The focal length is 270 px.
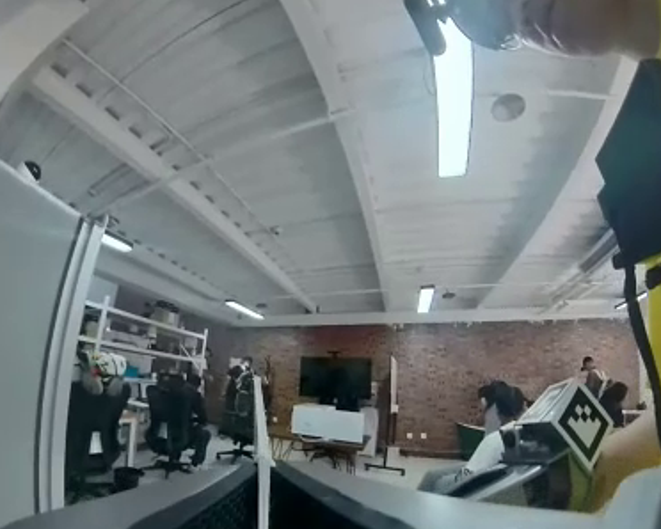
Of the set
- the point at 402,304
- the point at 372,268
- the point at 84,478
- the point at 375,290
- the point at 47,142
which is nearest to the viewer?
the point at 84,478

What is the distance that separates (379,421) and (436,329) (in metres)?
2.06

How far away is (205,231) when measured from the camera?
321.2 cm

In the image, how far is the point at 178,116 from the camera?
1.76 meters

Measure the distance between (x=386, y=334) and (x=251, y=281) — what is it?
2.78m

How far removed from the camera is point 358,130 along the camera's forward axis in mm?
2031

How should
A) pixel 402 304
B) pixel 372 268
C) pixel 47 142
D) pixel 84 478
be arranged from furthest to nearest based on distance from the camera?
pixel 402 304 → pixel 372 268 → pixel 47 142 → pixel 84 478

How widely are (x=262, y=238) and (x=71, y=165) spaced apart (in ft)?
7.68

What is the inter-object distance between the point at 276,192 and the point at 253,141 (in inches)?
33.00

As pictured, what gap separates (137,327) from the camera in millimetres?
3225

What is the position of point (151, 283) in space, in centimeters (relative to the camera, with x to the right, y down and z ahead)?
(-293.1, 20.4, 382.8)

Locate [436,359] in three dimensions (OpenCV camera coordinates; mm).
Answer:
(2049, 1699, 4859)

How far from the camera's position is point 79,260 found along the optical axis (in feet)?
1.28

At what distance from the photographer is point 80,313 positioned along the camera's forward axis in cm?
37.1

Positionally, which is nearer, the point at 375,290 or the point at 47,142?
the point at 47,142

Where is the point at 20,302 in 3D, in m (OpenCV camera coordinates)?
(-0.496, 0.031, 0.256)

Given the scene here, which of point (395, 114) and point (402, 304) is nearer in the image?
point (395, 114)

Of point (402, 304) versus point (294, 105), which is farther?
point (402, 304)

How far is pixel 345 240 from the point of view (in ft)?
11.58

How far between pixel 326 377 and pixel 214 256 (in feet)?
9.54

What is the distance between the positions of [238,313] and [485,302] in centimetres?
490.0

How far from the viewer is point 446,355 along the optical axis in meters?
4.87

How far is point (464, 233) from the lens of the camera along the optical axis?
3.29 m
